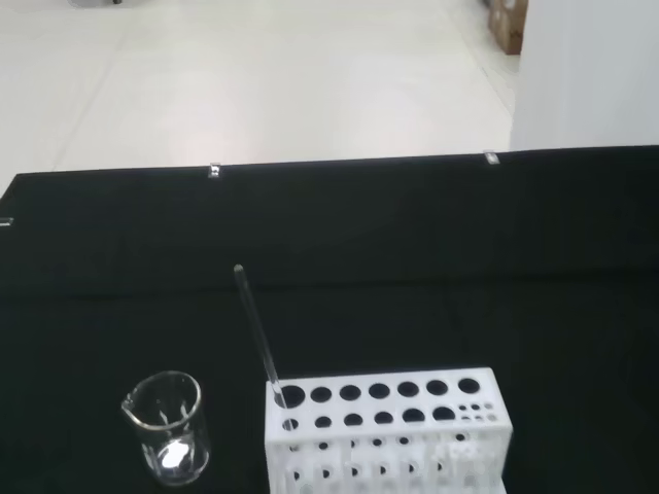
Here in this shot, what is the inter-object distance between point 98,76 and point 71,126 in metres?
0.572

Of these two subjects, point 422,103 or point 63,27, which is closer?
point 422,103

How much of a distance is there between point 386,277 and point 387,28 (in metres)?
3.410

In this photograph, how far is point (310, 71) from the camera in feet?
11.336

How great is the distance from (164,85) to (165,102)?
0.206 m

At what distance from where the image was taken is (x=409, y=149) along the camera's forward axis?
275.2 centimetres

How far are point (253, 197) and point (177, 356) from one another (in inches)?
14.18

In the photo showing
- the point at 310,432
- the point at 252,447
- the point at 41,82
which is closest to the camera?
the point at 310,432

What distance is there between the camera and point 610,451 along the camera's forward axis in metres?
0.663

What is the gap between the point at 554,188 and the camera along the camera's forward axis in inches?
41.88

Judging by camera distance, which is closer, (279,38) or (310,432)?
(310,432)

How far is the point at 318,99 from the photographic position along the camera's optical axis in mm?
3171

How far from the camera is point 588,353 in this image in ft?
2.532

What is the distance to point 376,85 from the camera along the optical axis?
10.775 feet

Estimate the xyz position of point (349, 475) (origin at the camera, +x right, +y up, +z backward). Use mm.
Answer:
(16, -222, -614)

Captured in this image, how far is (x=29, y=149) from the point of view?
278.2cm

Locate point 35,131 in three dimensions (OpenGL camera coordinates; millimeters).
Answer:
(-1368, 537, -2923)

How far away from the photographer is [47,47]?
377.2 centimetres

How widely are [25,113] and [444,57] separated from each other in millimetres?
2226

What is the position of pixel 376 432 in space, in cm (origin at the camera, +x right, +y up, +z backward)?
(4.0, -17.0, -57.8)

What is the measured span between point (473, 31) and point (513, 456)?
3.666m

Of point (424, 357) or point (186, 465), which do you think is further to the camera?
point (424, 357)

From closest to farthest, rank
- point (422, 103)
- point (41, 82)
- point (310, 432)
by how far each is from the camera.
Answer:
point (310, 432) → point (422, 103) → point (41, 82)
